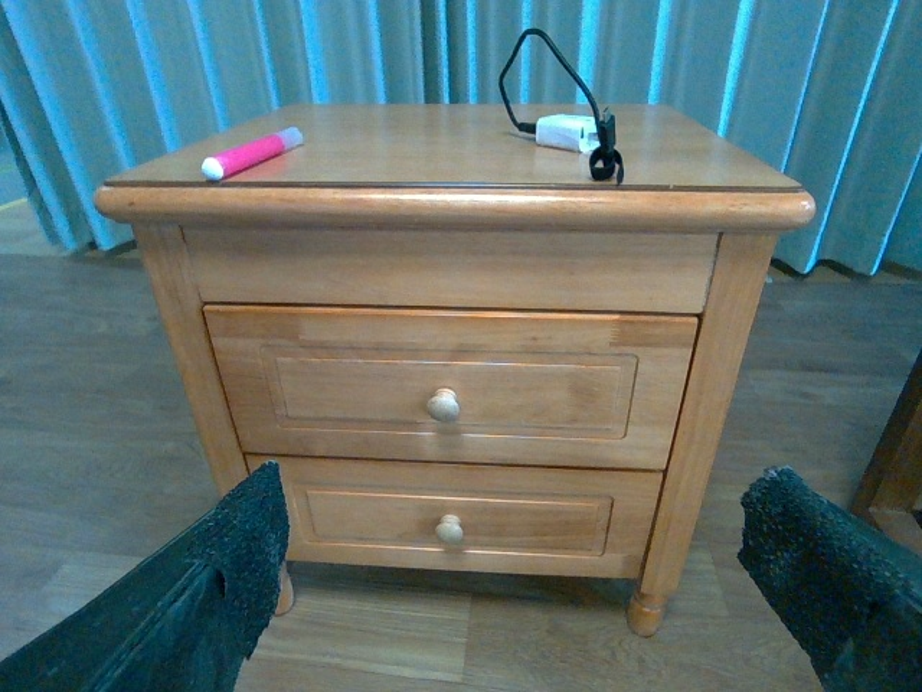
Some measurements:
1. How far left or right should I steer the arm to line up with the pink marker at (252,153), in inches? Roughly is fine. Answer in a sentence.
Lining my fingers up with the pink marker at (252,153) takes a sideways move of 6 in left.
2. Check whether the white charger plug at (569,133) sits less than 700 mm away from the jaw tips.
yes
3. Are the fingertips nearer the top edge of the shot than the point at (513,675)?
Yes.
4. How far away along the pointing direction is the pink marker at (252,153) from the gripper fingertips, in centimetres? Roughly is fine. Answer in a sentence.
The gripper's remaining advance to be level with the pink marker at (252,153) is 37 cm.
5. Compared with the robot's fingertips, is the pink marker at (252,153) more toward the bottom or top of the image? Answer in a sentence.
The pink marker at (252,153) is nearer the top of the image than the robot's fingertips.
